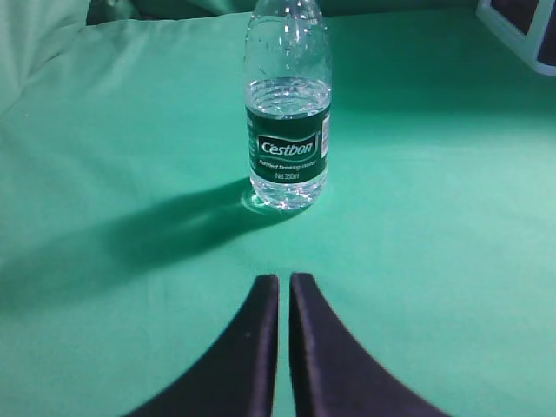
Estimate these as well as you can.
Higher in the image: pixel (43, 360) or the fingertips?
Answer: The fingertips
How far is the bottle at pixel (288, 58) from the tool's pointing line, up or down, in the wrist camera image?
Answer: Up: 0.061 m
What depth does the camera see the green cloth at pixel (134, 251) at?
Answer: ~0.296 m
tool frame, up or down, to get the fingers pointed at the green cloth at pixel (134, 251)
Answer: Down
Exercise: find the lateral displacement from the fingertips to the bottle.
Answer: Right: 0.002 m
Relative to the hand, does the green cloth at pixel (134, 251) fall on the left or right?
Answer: Left
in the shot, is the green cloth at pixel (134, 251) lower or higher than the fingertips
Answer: Higher
